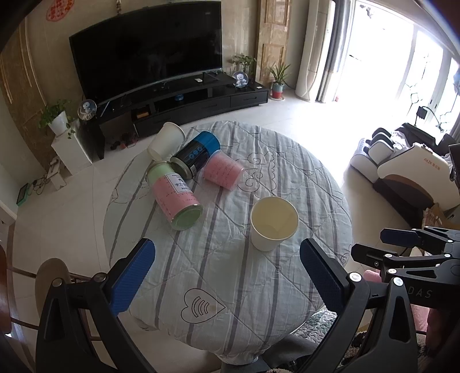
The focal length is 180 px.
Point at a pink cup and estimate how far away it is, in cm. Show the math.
Pixel: (224, 171)
Endpoints: (207, 161), (240, 178)
Apparent span = sqrt((240 - 207)^2 + (178 - 161)^2) = 37 px
Physical span ≈ 7.4 cm
Distance from the camera = focal length * physical span / apparent span = 180 * 7.4 / 37 = 36.0 cm
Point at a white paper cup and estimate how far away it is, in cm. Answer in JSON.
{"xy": [278, 215], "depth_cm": 28.0}
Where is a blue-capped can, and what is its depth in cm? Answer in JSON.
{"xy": [194, 155], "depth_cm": 36.6}
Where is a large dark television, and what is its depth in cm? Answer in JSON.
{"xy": [133, 51], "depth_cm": 105.1}
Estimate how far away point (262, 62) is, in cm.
182.8
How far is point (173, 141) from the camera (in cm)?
41.2
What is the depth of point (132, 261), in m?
0.08
